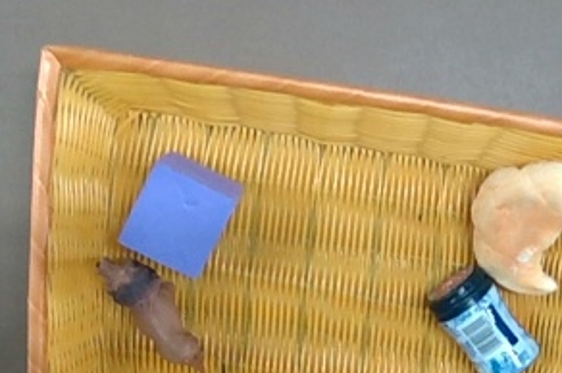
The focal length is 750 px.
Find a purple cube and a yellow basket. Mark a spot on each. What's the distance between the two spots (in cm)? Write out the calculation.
Purple cube: at (185, 204), depth ≈ 49.2 cm
Yellow basket: at (360, 181), depth ≈ 54.9 cm
Offset in the image plane ≈ 12.0 cm
Depth offset = 54.9 − 49.2 = 5.7 cm
Distance = √(offset in the image plane² + depth offset²) = √(12.0² + 5.7²) = 13.3 cm
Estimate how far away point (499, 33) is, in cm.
53.6
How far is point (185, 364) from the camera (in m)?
0.571
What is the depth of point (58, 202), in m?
0.496
